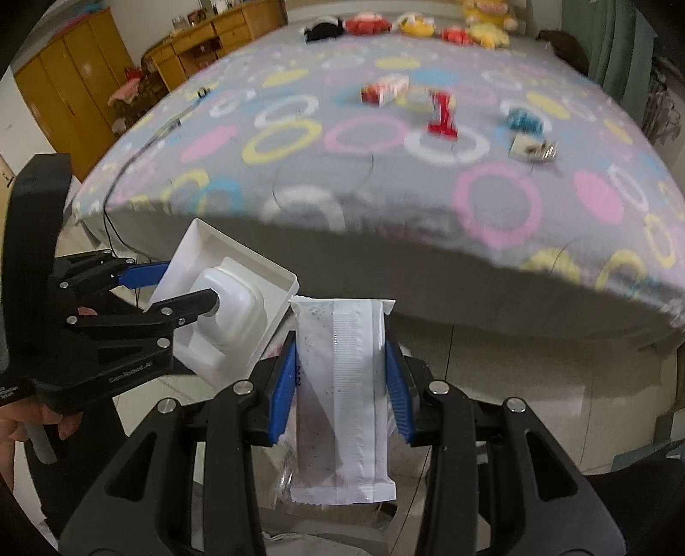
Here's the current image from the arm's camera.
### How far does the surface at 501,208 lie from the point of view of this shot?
220 mm.

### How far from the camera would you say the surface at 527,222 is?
Roughly 210 mm from the viewpoint.

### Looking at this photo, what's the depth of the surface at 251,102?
429 mm.

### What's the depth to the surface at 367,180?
I'd say 255 mm.

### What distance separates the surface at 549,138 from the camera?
Somewhere near 276 mm.

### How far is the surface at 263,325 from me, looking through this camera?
Approximately 185 mm.

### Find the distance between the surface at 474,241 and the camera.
Roughly 223 mm.

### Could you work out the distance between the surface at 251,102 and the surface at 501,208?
approx 492 mm

